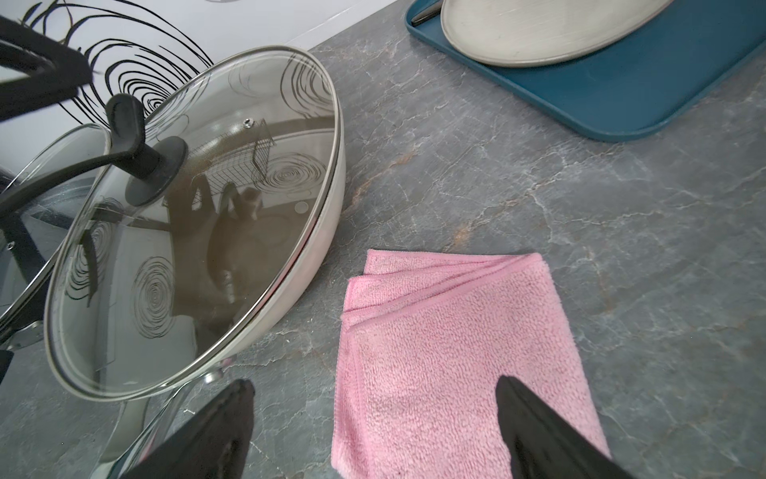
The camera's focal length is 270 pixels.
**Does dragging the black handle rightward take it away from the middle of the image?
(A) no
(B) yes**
(A) no

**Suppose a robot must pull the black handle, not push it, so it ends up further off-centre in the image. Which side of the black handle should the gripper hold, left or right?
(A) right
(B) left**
(B) left

